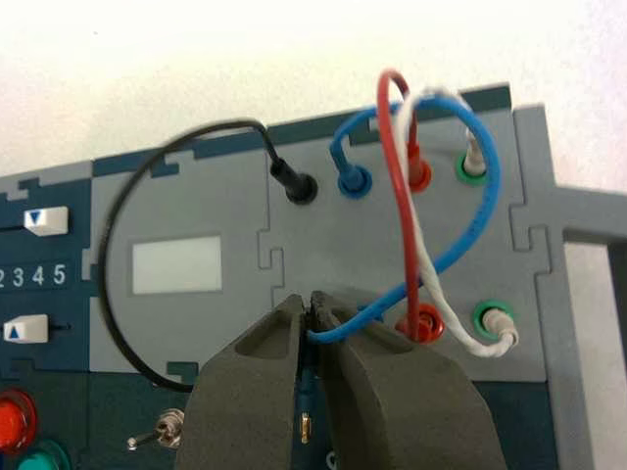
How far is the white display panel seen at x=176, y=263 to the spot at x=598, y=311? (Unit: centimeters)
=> About 21.4 centimeters.
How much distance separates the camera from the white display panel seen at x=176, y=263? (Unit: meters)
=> About 0.193 meters.
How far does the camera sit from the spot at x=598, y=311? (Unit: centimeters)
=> About 22.4 centimeters.
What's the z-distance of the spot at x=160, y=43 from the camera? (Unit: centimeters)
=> About 31.7 centimeters.
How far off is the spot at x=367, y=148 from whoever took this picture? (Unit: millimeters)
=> About 176 millimeters.
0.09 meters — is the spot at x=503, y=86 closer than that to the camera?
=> No.
